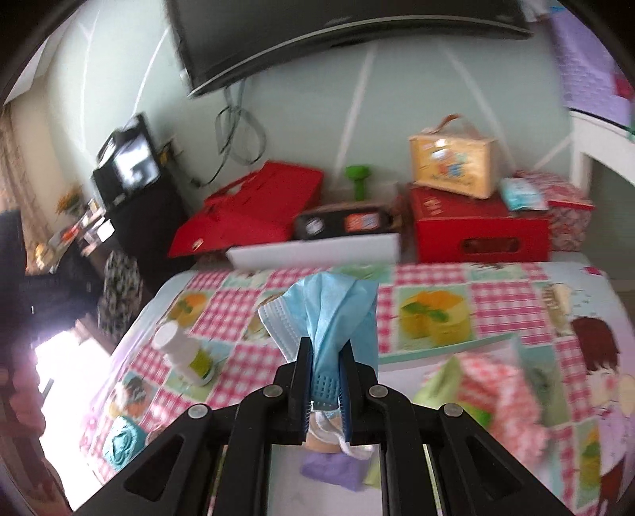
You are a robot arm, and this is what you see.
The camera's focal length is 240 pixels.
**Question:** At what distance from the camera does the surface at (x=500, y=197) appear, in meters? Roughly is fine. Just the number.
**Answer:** 0.45

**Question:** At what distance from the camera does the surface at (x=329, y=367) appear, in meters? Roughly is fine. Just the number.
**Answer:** 0.10

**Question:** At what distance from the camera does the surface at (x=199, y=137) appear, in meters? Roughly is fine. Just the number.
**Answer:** 0.70

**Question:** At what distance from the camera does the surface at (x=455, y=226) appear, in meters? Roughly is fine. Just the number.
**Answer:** 0.43

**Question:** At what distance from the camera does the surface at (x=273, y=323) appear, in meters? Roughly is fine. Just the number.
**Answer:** 0.13

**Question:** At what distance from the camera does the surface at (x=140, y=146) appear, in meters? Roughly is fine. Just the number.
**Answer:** 0.62

